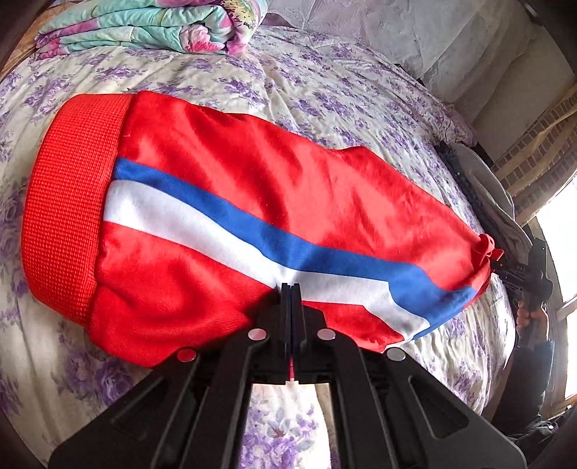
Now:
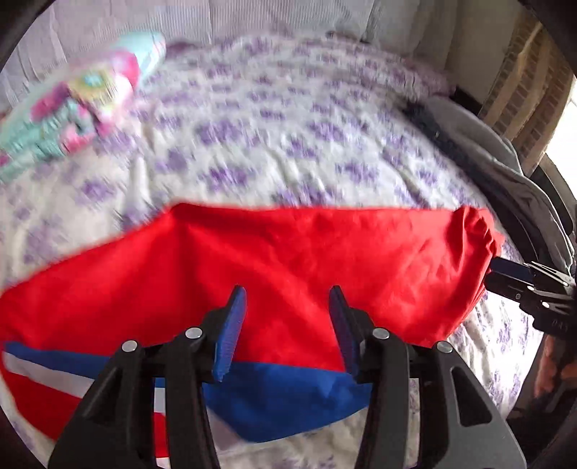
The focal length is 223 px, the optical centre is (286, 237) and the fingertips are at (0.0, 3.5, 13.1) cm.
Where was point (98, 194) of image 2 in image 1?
[248, 93]
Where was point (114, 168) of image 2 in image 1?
[255, 83]
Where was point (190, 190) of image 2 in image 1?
[330, 133]
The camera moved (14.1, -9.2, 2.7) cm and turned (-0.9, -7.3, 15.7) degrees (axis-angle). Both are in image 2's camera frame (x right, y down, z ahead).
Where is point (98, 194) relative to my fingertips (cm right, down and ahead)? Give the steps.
In image 1: (248, 93)
Lens distortion: too large to triangulate
Estimated depth ≈ 16.5 cm
Right of the camera ≈ -19.4 cm
Down from the camera ≈ -4.3 cm
Offset = (right, down, depth) - fingertips = (-19.4, -4.3, 16.5) - (0.0, 3.5, 13.1) = (-19.4, -7.8, 3.4) cm
Would closing now pinch that exact spot? no
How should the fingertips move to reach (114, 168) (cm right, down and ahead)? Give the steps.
In image 1: (255, 83)
Lens distortion: too large to triangulate
Estimated depth ≈ 19.0 cm
Right of the camera ≈ -19.9 cm
Down from the camera ≈ -7.9 cm
Offset = (right, down, depth) - fingertips = (-19.9, -7.9, 19.0) - (0.0, 3.5, 13.1) = (-19.9, -11.4, 5.9) cm
Would closing now pinch that exact spot? no
